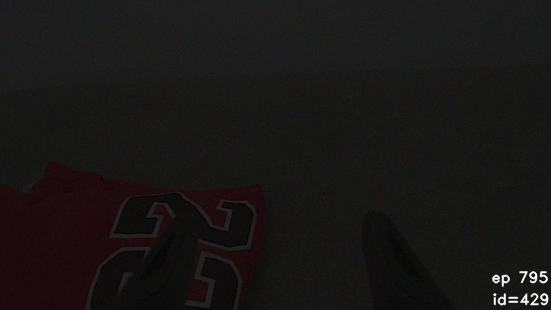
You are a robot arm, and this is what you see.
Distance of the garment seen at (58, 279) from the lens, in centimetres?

Along the camera's viewing axis, the garment seen at (58, 279) is 22.3 centimetres out.

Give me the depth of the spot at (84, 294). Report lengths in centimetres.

In this image, the depth of the spot at (84, 294) is roughly 21.4 centimetres.

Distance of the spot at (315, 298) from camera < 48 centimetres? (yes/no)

yes

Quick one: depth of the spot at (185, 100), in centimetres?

The camera's distance to the spot at (185, 100) comes out to 44.9 centimetres.

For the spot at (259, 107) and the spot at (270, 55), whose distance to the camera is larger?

Comparing the spot at (259, 107) with the spot at (270, 55), the object at greater depth is the spot at (270, 55).

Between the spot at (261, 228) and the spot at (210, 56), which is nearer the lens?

Weighing the spot at (210, 56) against the spot at (261, 228) for camera distance, the nearer is the spot at (261, 228).

